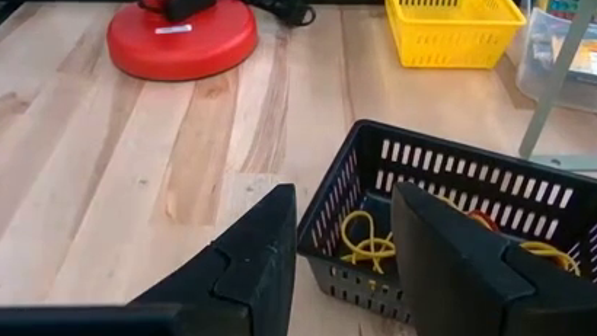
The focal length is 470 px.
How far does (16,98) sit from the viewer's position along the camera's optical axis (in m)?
0.410

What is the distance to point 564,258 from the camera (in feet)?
0.876

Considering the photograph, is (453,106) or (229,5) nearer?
(453,106)

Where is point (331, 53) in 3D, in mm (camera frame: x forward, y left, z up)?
(466, -33, 116)

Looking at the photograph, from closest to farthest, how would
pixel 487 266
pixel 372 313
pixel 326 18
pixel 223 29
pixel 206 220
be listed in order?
pixel 487 266
pixel 372 313
pixel 206 220
pixel 223 29
pixel 326 18

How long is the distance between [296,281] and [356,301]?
38 millimetres

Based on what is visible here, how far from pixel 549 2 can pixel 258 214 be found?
1.439 feet

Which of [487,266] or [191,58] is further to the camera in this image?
[191,58]

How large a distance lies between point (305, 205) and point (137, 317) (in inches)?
11.37

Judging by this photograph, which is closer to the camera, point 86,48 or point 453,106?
point 453,106

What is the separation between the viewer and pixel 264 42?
48.0 centimetres

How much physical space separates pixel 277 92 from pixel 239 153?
0.273 ft

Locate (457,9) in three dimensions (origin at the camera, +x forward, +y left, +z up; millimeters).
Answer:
(524, -183, 182)

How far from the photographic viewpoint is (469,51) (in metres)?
0.423

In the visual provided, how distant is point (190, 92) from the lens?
0.416 meters

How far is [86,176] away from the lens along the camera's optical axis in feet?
1.123

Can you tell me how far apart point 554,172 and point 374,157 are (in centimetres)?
10.6

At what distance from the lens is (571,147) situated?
364mm

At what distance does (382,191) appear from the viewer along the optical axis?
32.1 cm

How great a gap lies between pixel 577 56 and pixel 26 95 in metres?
0.479

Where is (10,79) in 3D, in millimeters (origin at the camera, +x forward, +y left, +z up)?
(430, 263, 81)

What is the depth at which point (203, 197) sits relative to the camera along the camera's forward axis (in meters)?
0.329

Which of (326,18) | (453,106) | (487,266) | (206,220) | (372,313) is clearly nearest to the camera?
(487,266)
